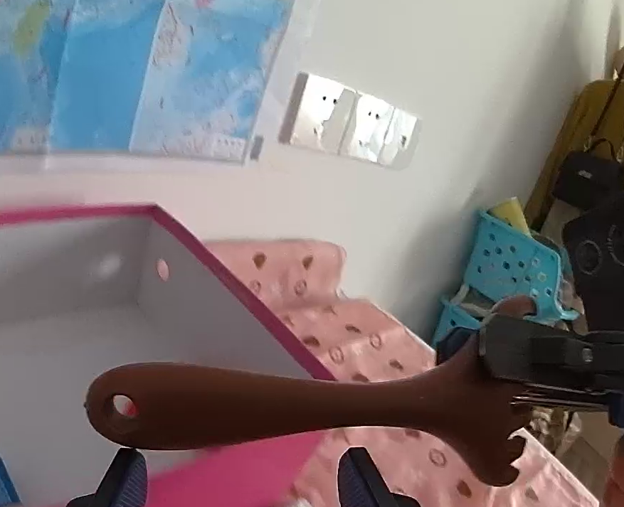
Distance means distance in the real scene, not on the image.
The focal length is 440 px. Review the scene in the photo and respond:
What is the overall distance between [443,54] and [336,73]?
0.215 m

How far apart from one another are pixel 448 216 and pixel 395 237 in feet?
0.527

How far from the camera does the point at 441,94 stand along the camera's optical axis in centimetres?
60.7

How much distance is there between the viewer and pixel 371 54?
0.481 meters

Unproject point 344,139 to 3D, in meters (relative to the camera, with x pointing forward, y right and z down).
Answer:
(0.515, 0.041, -0.137)

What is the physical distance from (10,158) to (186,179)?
16.7 cm

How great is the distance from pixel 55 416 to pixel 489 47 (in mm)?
775

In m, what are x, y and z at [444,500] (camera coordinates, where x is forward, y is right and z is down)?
(0.302, 0.115, 0.191)

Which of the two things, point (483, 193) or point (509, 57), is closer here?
point (509, 57)

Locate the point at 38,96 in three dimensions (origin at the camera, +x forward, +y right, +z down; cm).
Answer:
(26.8, -19.4, -12.9)

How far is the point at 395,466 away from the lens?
1.062 feet

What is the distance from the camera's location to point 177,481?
148mm

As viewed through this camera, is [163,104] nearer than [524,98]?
Yes

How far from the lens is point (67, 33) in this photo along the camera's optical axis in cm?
26.2

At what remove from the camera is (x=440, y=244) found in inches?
32.38

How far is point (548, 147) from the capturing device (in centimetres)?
102.9

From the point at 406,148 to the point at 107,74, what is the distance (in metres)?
0.423

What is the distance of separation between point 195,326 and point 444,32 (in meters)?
0.522

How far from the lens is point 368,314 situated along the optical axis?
0.541 meters

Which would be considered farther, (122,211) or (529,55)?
(529,55)

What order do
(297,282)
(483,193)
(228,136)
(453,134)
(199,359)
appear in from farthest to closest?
(483,193) → (453,134) → (297,282) → (228,136) → (199,359)

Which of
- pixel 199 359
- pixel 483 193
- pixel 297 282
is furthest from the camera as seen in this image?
pixel 483 193

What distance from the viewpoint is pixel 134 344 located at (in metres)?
0.330
